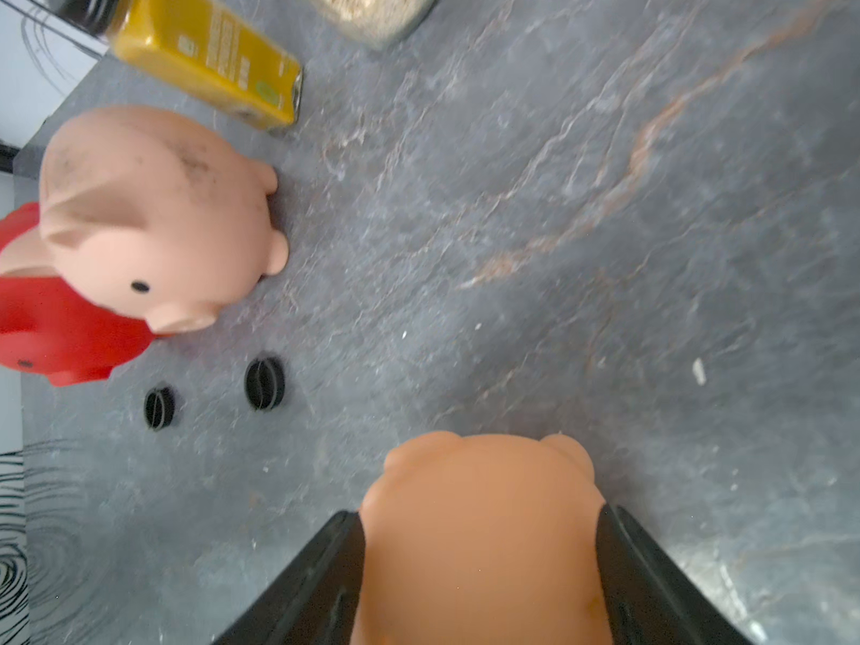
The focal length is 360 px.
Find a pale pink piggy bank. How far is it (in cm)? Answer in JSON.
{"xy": [157, 236], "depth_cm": 17.8}
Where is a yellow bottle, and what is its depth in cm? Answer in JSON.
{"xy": [186, 41], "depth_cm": 18.6}
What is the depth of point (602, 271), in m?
0.16
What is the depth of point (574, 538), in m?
0.09
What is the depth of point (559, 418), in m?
0.17
